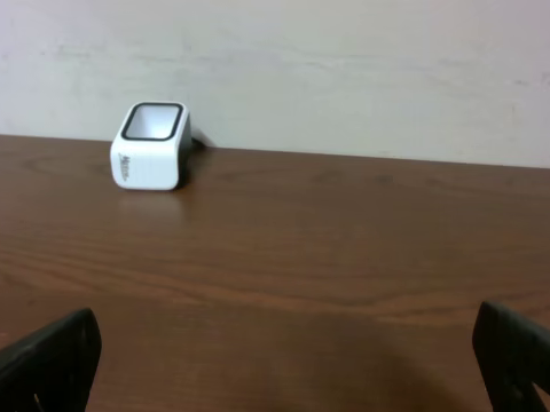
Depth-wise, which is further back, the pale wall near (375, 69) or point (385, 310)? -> the pale wall near (375, 69)
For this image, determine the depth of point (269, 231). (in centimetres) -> 42.5 cm
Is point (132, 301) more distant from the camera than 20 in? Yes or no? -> no
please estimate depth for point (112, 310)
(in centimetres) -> 32.1 cm
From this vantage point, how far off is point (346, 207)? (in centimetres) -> 47.2 cm
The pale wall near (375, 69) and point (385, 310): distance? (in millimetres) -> 364 mm
